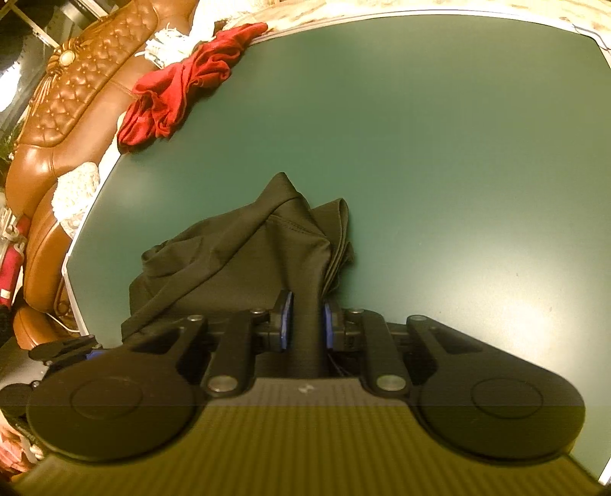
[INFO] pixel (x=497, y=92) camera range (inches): 7.6
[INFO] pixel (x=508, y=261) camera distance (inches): 5.6
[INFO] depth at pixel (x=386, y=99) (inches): 9.7
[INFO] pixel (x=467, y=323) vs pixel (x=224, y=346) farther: pixel (x=467, y=323)
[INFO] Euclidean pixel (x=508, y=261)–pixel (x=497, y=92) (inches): 6.4
